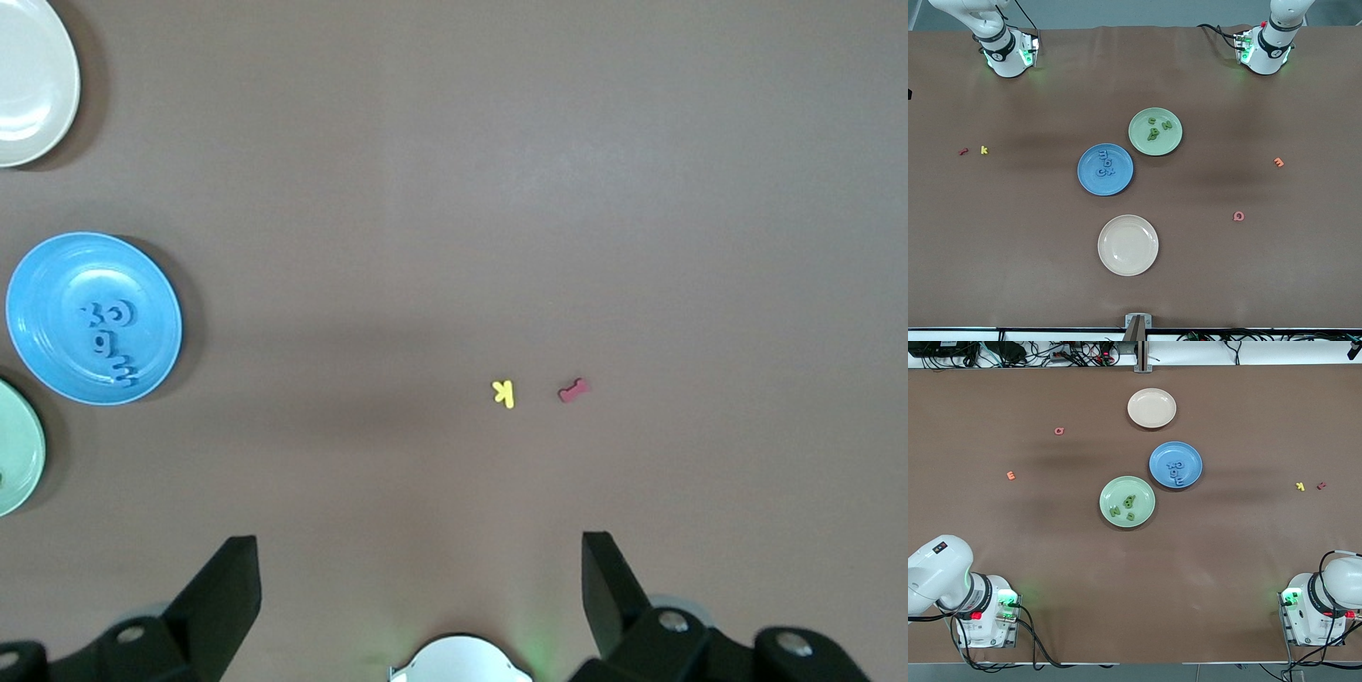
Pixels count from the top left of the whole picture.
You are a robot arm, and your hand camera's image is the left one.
Give the depth of the blue plate @ x=44, y=286 relative to the camera.
About 24.3 inches
What's the depth of the spot at x=436, y=282 in this frame?
About 24.7 inches
Estimate the distance between the camera and the spot at x=484, y=29.
About 22.6 inches
Quick check: how far is the blue plate @ x=44, y=286 from the spot at x=572, y=45?
About 25.3 inches
Any idea how far the spot at x=267, y=125 is from the spot at x=410, y=358?
About 11.9 inches
